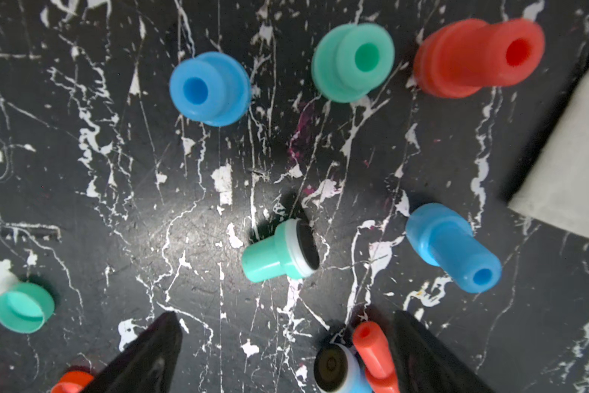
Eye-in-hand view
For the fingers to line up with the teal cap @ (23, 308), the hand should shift 153 mm to the left.
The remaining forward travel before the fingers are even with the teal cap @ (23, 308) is 35 mm.
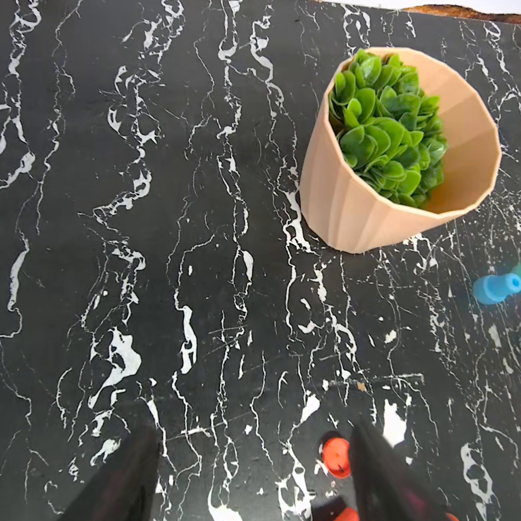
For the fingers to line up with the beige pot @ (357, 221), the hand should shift 74 mm to the right.
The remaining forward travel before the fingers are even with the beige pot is 171 mm.
